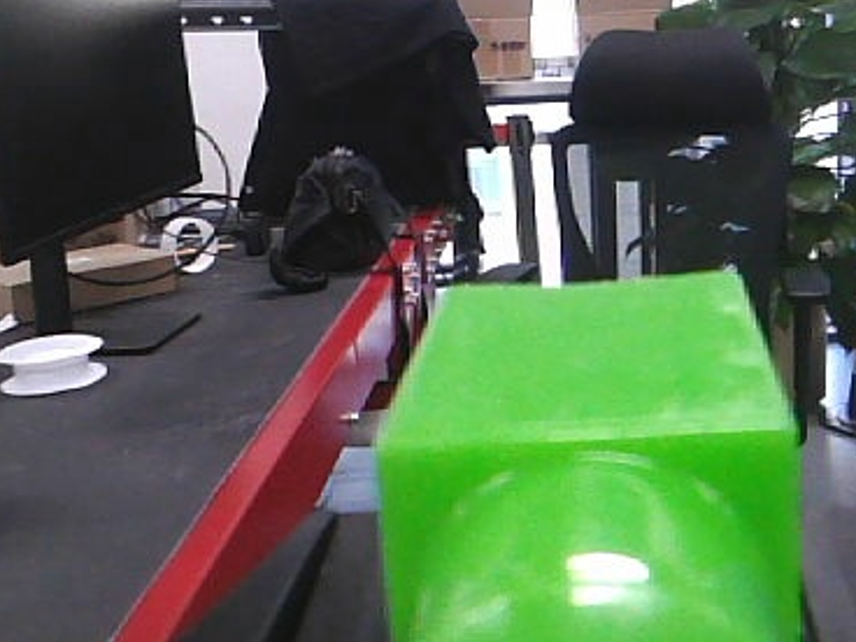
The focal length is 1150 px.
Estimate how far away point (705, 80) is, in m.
2.22
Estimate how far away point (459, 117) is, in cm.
211.4
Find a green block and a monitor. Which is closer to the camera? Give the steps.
Green block: at (580, 405), depth ≈ 9.2 cm
Monitor: at (75, 101), depth ≈ 135.3 cm
Compare the depths: 9.2 < 135.3
Closer to the camera: green block
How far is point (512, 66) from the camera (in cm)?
291.8
